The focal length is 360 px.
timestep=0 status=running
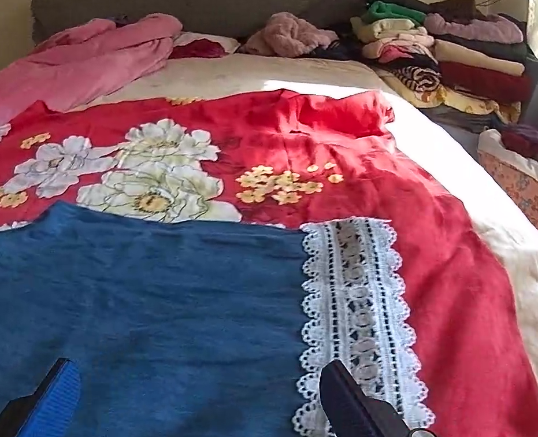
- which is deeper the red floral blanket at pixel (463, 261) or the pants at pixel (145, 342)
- The red floral blanket.
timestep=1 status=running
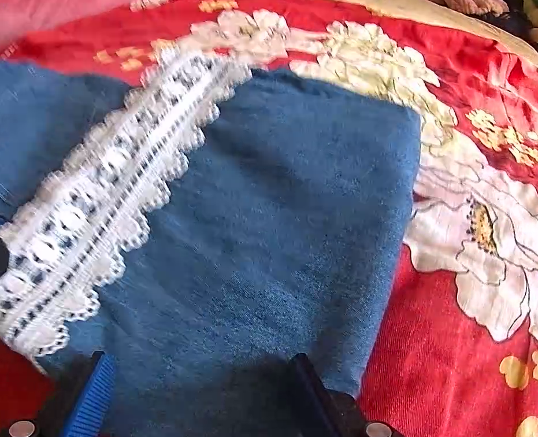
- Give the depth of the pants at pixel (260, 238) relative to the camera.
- 14.6 cm.
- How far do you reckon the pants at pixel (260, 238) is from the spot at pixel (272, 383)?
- 5.9 cm.
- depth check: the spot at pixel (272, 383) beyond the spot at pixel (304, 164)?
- No.
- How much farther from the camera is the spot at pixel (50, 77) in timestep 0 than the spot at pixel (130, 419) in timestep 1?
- 64.3 cm.
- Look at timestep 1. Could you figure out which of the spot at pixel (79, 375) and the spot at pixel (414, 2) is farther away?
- The spot at pixel (414, 2).
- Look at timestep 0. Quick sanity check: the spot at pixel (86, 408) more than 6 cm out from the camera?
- Yes.
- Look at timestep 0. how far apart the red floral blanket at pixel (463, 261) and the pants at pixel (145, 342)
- 25.7 cm.
